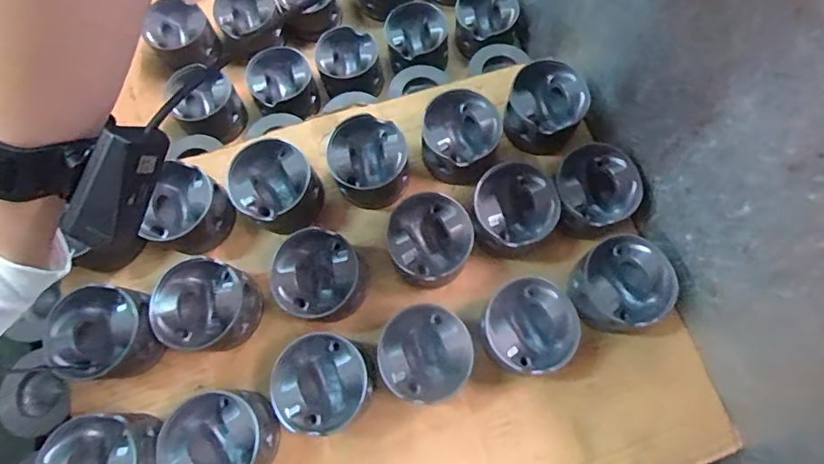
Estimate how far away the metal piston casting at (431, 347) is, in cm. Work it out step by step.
Endpoints: (426, 303), (426, 404)
Actual size ≈ 10.1 cm
Size in the image = 404 − 303 = 101 px
Focal length ≈ 510 px
Depth = focal length × actual size / size in the image = 510 × 10.1 / 101 = 51.0 cm
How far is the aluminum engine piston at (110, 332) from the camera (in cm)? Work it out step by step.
Endpoints: (42, 347), (164, 347)
Actual size ≈ 12.2 cm
Size in the image = 164 − 42 = 122 px
Depth = focal length × actual size / size in the image = 510 × 12.2 / 122 = 51.0 cm
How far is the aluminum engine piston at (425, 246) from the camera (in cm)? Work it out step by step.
Endpoints: (430, 191), (430, 288)
Actual size ≈ 10.5 cm
Size in the image = 288 − 191 = 97 px
Depth = focal length × actual size / size in the image = 510 × 10.5 / 97 = 55.2 cm
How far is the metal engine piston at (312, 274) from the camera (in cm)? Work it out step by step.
Endpoints: (270, 274), (367, 274)
Actual size ≈ 10.3 cm
Size in the image = 367 − 270 = 97 px
Depth = focal length × actual size / size in the image = 510 × 10.3 / 97 = 54.2 cm
